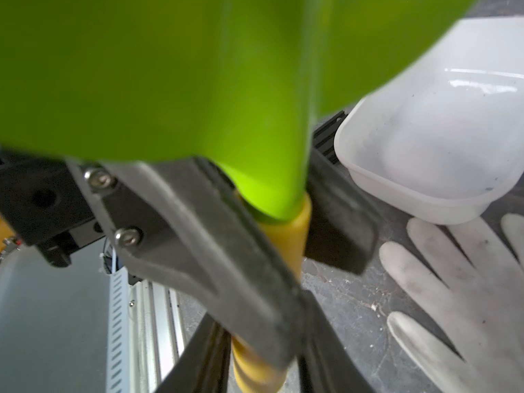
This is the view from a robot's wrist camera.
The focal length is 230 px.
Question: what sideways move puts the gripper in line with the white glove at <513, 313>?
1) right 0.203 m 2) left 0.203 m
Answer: 1)

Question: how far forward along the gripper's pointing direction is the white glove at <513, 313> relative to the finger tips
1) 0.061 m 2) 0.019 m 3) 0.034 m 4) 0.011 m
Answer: 1)

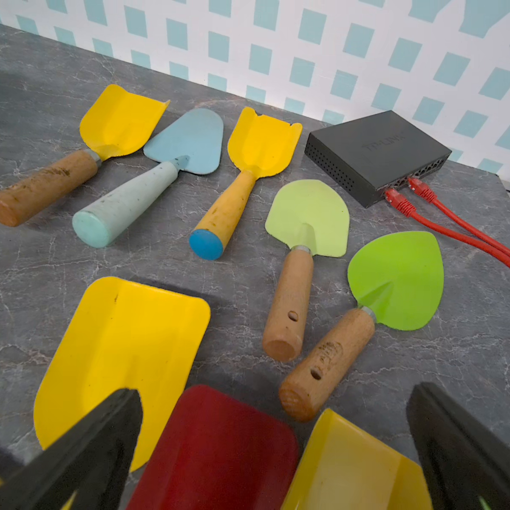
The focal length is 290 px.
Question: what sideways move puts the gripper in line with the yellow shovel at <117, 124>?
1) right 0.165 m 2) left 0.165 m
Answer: 2)

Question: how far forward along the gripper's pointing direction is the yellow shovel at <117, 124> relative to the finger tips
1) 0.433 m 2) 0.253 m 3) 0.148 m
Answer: 2)

